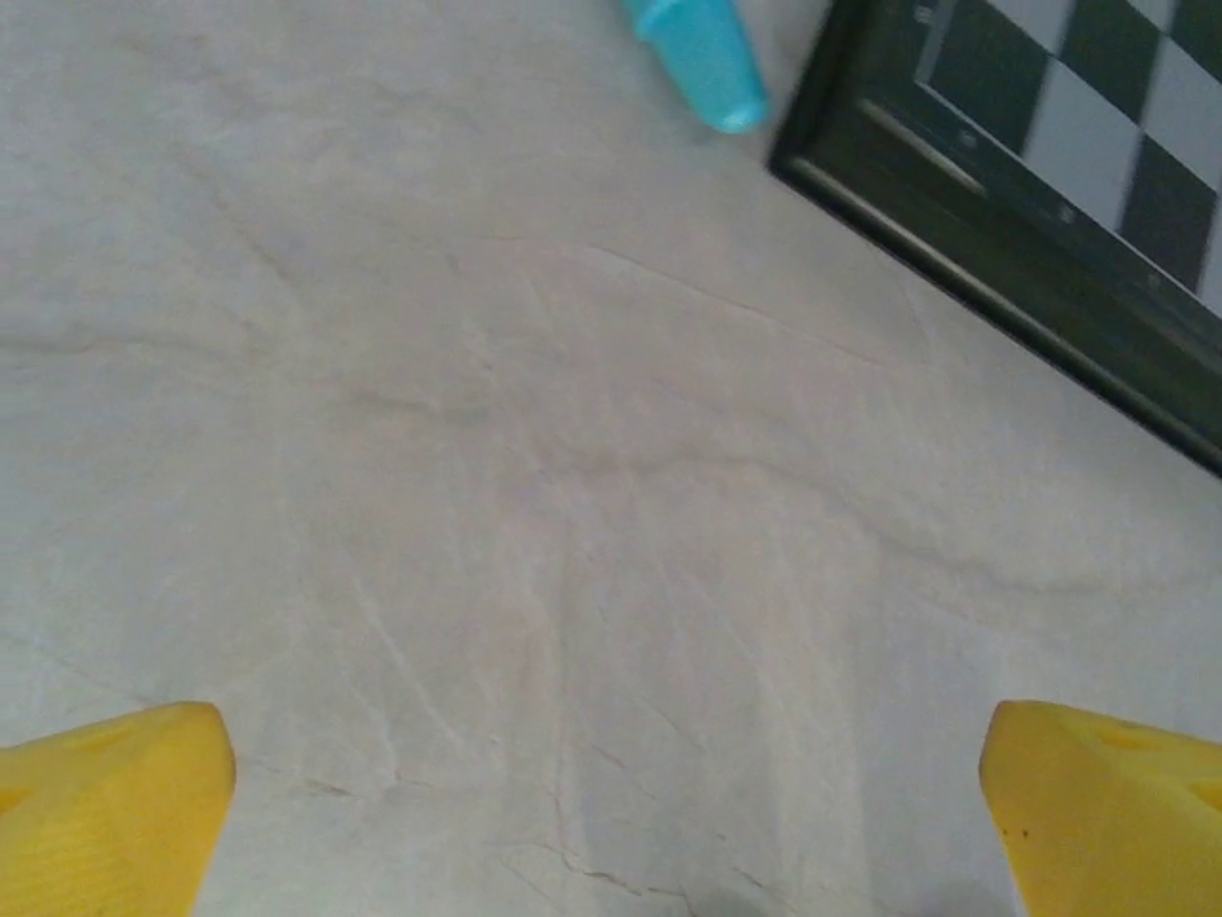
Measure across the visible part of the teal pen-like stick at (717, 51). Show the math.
Actual span ≈ 2.3 cm
Edge pixels: (667, 72), (748, 39)
Span in the image = √((748 - 667)² + (72 - 39)²) = 87 px
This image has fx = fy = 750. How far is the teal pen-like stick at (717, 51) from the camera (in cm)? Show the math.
Distance = focal length × actual span / span in the image = 750 × 2.3 / 87 = 19.8 cm
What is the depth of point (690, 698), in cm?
20.2
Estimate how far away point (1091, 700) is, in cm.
25.5
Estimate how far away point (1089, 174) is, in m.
0.223
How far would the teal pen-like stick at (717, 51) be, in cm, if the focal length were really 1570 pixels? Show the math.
Distance = focal length × actual span / span in the image = 1570 × 2.3 / 87 = 41.5 cm
